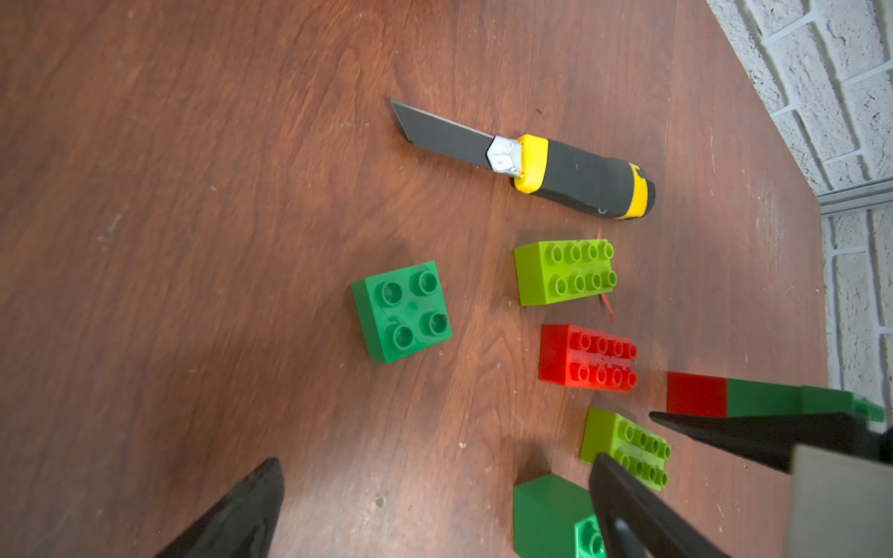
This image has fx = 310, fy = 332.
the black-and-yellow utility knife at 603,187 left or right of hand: right
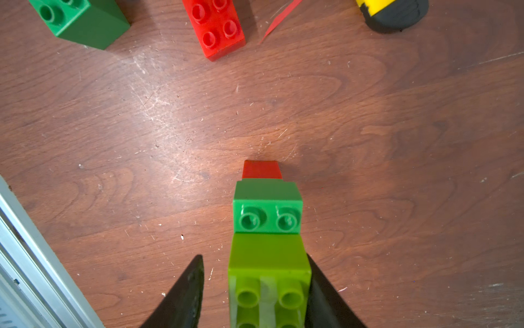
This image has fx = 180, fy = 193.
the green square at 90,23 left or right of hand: left
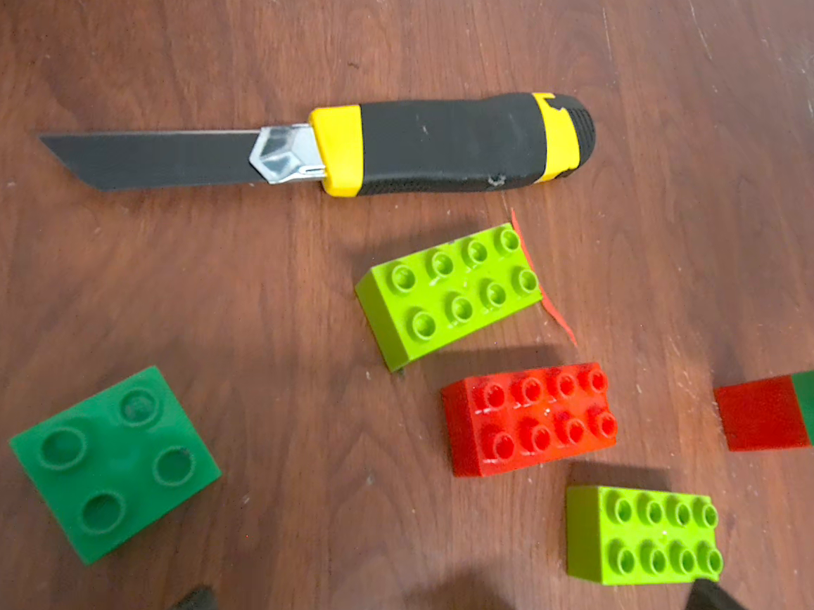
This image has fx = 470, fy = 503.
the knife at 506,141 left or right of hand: right
